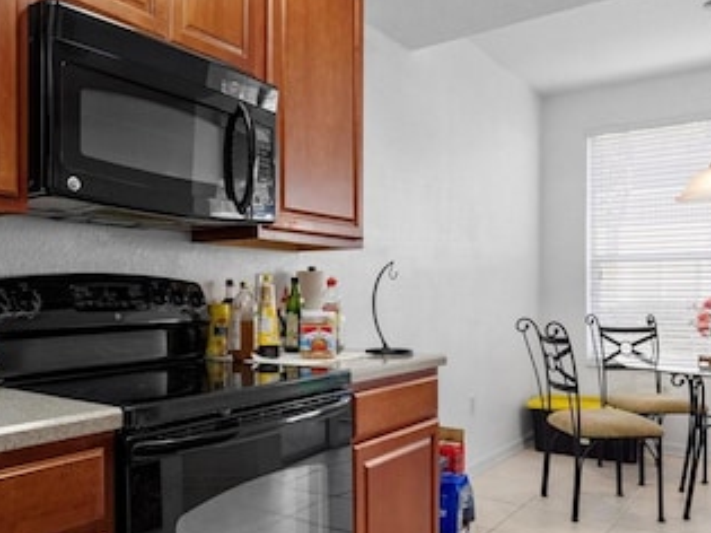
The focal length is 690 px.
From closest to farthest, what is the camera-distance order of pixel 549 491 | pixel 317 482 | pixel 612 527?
pixel 317 482 → pixel 612 527 → pixel 549 491

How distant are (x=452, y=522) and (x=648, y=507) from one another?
1.38m

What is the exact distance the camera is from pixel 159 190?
1.71 metres

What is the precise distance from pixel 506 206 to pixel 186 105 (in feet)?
12.0

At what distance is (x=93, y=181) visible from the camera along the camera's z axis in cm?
153

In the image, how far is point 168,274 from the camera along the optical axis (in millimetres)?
2225

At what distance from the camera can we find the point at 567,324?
18.5ft

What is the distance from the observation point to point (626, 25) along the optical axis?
445 cm

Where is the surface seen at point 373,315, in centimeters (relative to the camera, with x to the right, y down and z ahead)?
(7, 23, 322)

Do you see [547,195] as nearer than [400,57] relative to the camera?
No

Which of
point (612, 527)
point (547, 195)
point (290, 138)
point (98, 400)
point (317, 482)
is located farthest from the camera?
point (547, 195)

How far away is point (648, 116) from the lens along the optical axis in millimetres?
5461

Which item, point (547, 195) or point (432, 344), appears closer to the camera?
point (432, 344)

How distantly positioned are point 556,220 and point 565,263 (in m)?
0.35

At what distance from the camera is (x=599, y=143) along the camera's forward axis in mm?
5659

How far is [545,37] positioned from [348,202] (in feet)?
8.60

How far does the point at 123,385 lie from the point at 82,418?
17.9 inches

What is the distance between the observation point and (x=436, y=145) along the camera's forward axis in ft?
13.4

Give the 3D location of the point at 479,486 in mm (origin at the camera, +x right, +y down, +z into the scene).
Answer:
(714, 1300, 4058)

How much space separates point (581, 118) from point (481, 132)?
4.46ft

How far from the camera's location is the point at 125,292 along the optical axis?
1.97m

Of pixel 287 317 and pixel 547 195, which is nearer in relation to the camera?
pixel 287 317

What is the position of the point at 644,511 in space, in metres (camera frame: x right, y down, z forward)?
(1.48, 1.28, 3.68)
